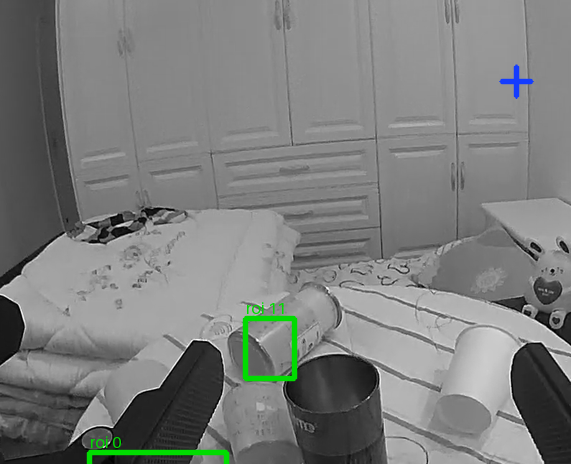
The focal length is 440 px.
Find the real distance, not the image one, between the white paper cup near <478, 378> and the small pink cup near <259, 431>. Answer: 0.19 metres
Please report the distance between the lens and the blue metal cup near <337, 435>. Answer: 0.26 metres
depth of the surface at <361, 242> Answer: 2.19 metres
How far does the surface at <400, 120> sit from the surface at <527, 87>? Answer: 0.69 metres
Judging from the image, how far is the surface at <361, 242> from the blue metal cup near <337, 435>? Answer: 1.96 metres
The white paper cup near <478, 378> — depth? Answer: 0.34 metres
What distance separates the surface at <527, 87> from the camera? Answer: 1.89 metres
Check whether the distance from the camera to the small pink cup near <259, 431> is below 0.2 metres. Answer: No
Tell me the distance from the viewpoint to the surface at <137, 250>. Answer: 1.38 metres
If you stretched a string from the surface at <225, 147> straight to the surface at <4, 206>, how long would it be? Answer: 2.06 metres
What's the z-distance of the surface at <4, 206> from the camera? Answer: 2.89 metres
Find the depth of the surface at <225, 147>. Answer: 2.10 metres
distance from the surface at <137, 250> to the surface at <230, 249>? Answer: 0.31 metres
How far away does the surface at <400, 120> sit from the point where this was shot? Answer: 2.00 metres
